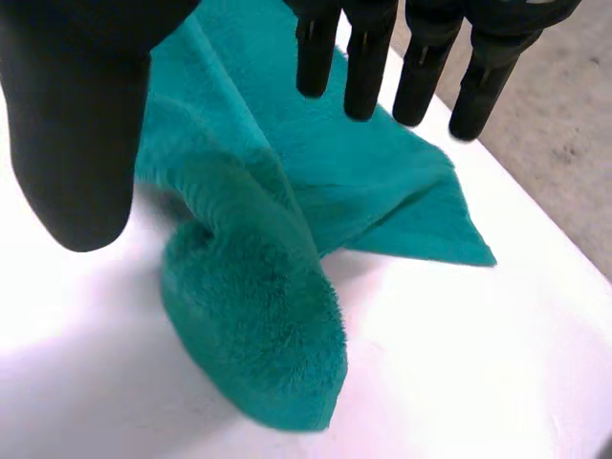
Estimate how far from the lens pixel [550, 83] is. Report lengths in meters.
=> The camera is 0.518 m from pixel [550, 83].
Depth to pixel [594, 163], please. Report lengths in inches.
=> The depth is 19.6 in.
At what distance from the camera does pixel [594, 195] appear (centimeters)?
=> I'd estimate 50.1 cm.
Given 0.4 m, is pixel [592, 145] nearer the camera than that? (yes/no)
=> no
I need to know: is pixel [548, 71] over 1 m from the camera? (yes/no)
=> no
